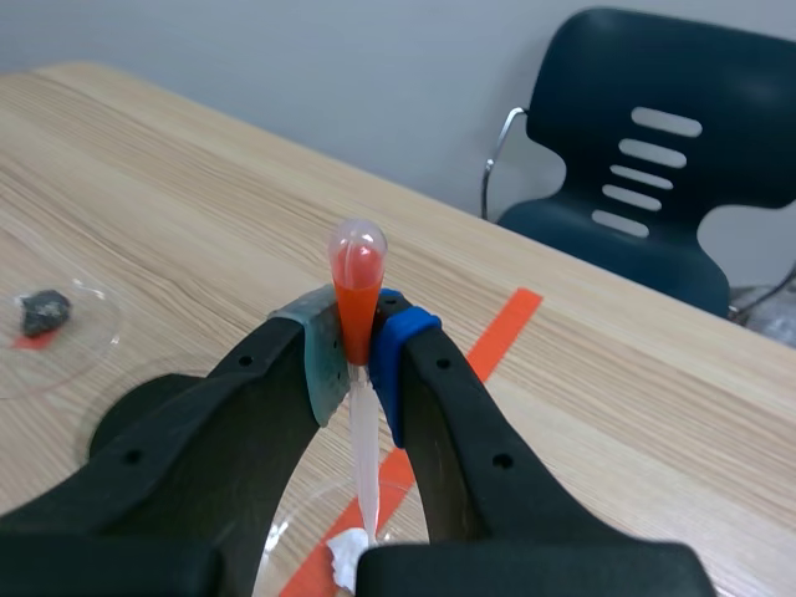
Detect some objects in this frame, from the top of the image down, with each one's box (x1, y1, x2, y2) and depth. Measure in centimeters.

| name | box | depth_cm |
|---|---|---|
| dark blue chair | [481, 9, 796, 317] | 79.9 |
| clear petri dish | [0, 220, 121, 399] | 34.2 |
| orange tape strip | [280, 289, 542, 597] | 21.1 |
| dark gray rock | [21, 290, 71, 338] | 29.2 |
| orange tape strip | [11, 330, 60, 351] | 29.5 |
| black round disc | [88, 373, 204, 460] | 27.2 |
| clear petri dish | [254, 480, 428, 597] | 22.7 |
| white crumpled paper | [327, 527, 369, 595] | 21.1 |

